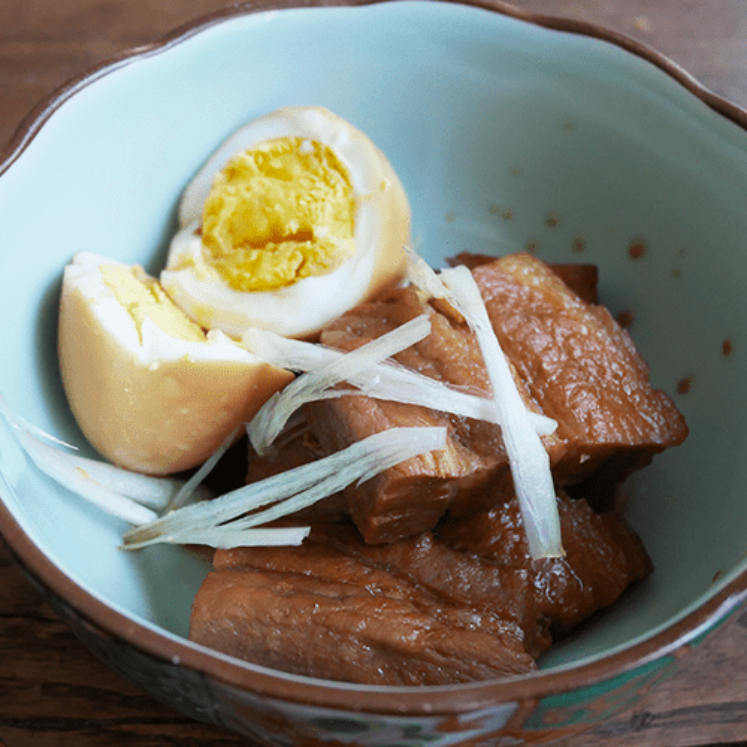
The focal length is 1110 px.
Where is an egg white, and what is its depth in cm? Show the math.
Pixel: (310, 290)
Opposite edges: (187, 311), (393, 171)
Span in the image = sqrt((393 - 187)^2 + (311 - 171)^2) = 249 px
True span ≈ 4.5 cm
Depth = focal length * true span / span in the image = 1110 * 4.5 / 249 = 20.1 cm
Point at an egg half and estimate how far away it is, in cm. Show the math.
Pixel: (289, 227)
Opposite edges: (175, 299), (387, 162)
Span in the image = sqrt((387 - 175)^2 + (299 - 162)^2) = 252 px
True span ≈ 4.5 cm
Depth = focal length * true span / span in the image = 1110 * 4.5 / 252 = 19.8 cm
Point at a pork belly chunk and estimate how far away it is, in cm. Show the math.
Pixel: (414, 599)
Opposite edges: (190, 626), (647, 572)
Span in the image = sqrt((647 - 190)^2 + (626 - 572)^2) = 460 px
True span ≈ 7.1 cm
Depth = focal length * true span / span in the image = 1110 * 7.1 / 460 = 17.1 cm
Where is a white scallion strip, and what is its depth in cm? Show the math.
Pixel: (289, 487)
Opposite edges: (124, 547), (444, 431)
Span in the image = sqrt((444 - 124)^2 + (547 - 431)^2) = 340 px
True span ≈ 5.5 cm
Depth = focal length * true span / span in the image = 1110 * 5.5 / 340 = 18.0 cm
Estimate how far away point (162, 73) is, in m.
0.202
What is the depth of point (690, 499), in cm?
18.8
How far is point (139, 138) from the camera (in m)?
0.204
